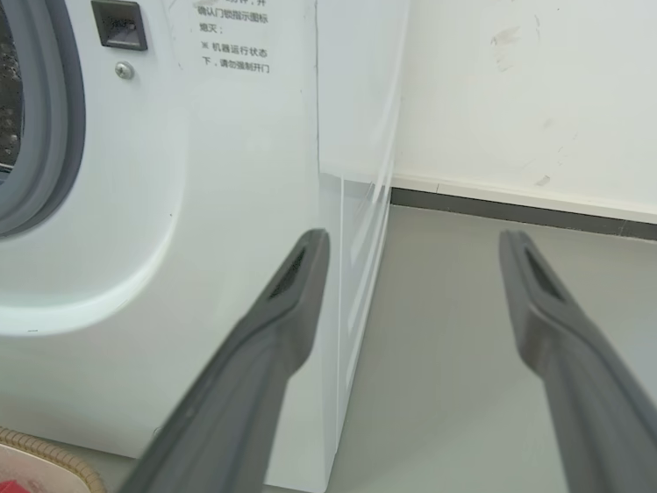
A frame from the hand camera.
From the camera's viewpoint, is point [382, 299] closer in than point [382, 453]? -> No.
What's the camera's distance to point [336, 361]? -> 41.2cm.
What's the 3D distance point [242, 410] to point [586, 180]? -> 90.1cm.
